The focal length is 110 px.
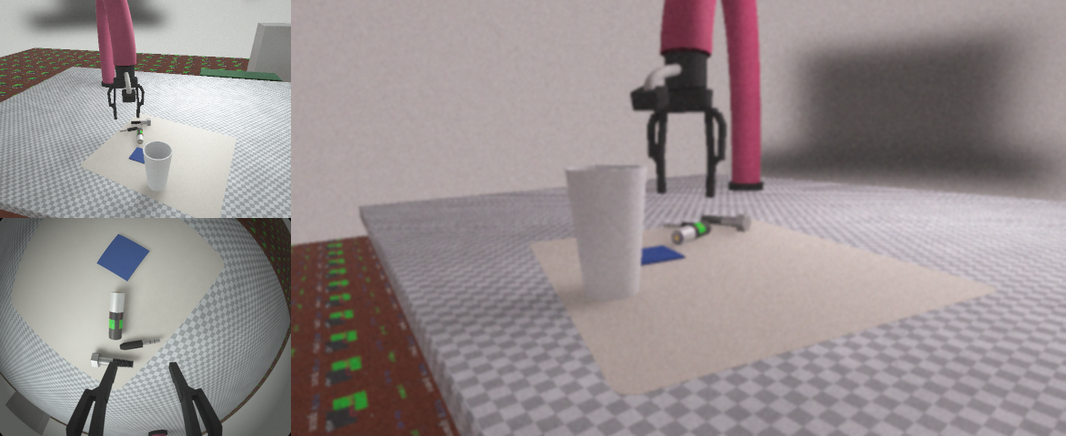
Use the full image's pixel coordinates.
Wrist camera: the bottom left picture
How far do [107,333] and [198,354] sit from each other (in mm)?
182

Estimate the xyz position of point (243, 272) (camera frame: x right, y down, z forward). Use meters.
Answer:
(0.208, -0.115, 0.153)

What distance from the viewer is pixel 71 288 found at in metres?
0.152

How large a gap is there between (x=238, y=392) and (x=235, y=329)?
1.148ft

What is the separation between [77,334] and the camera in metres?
0.179

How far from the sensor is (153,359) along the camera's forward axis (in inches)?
8.02

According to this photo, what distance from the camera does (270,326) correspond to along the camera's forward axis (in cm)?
20.4

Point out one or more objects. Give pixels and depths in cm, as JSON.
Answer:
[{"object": "battery", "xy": [116, 315], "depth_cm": 15.1}, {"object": "plug", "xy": [137, 344], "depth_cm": 17.7}, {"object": "bolt", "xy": [106, 361], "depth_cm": 17.8}, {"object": "tile", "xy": [123, 257], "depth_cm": 14.0}]

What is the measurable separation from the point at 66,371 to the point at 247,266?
48.5cm

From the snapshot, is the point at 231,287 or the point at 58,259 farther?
the point at 231,287

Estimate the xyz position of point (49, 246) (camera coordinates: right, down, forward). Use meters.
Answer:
(-0.188, -0.157, 0.117)

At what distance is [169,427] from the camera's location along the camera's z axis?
0.340 metres

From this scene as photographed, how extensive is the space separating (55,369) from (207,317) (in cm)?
36.5

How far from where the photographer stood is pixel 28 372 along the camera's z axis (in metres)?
0.215

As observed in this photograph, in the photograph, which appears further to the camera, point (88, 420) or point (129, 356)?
point (88, 420)

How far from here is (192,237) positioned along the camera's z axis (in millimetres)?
134

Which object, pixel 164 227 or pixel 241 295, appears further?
pixel 241 295

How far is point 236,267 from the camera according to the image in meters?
0.150
